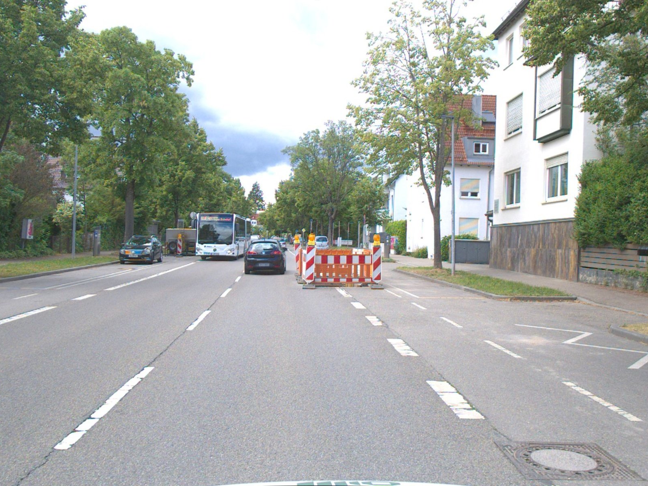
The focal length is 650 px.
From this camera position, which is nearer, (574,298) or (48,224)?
(574,298)

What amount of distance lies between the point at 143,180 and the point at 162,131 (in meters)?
4.20

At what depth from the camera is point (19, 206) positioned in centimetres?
3369

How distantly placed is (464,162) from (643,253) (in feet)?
89.9

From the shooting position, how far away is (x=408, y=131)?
28659mm

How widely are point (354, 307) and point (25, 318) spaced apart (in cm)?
687

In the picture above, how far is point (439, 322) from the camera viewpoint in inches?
486

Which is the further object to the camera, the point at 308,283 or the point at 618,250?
the point at 308,283

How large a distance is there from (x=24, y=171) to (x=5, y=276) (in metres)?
12.1

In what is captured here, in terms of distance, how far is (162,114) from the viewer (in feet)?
138

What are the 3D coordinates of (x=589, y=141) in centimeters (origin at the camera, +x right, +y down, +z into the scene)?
(895, -325, 2218)

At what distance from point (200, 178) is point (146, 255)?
1010 inches

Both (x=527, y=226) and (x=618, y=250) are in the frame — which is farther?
(x=527, y=226)

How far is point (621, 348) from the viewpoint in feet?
31.7

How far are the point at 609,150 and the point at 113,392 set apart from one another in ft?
64.4

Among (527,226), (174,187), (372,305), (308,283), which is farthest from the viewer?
(174,187)

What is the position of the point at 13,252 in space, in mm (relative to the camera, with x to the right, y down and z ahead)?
(-16084, 457, 33708)

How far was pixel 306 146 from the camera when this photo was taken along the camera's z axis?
78.9 m

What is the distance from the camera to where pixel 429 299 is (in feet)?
55.6

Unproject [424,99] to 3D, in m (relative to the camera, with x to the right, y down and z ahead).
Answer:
(4.63, -6.34, 30.22)

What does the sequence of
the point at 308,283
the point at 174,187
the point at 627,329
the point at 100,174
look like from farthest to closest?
the point at 174,187 > the point at 100,174 > the point at 308,283 > the point at 627,329

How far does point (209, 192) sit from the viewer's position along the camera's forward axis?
62827 millimetres

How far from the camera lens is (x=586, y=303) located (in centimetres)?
1654
